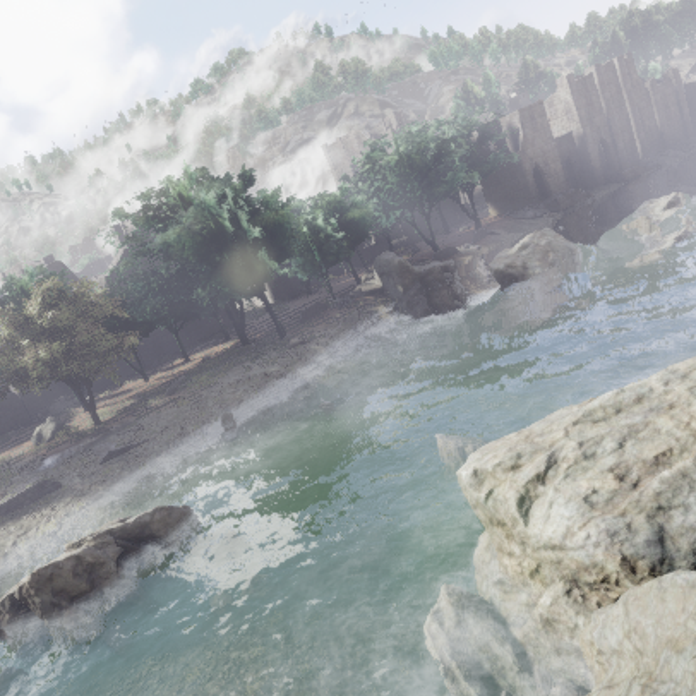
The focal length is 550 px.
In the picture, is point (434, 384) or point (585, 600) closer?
point (585, 600)

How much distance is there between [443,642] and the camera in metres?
10.2

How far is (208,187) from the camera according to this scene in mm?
33821

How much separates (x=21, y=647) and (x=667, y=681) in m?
15.9

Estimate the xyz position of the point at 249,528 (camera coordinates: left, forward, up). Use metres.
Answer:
(3.32, 18.11, -5.93)

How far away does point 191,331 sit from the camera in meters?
49.8

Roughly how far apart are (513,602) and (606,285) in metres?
26.4

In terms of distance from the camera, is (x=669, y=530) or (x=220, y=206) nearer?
(x=669, y=530)

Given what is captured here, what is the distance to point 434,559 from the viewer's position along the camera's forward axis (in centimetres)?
1401

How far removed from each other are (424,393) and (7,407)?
30.4 meters

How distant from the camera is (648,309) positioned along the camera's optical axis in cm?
2626

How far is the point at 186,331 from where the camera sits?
4944cm

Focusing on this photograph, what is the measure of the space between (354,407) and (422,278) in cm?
1826

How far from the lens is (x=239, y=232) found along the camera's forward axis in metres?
33.3

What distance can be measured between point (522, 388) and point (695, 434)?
12.9 metres

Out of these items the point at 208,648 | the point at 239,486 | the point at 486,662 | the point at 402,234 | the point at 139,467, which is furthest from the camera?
the point at 402,234

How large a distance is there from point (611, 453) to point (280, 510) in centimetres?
1166

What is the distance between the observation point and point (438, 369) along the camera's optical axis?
1079 inches

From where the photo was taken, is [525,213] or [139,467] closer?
[139,467]

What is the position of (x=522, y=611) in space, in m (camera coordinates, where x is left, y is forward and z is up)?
(-3.05, 10.29, -4.67)

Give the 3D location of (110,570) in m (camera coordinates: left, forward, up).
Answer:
(6.72, 15.11, -6.22)

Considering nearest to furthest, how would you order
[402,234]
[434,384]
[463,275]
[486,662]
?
[486,662]
[434,384]
[463,275]
[402,234]

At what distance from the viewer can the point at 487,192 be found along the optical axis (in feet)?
207
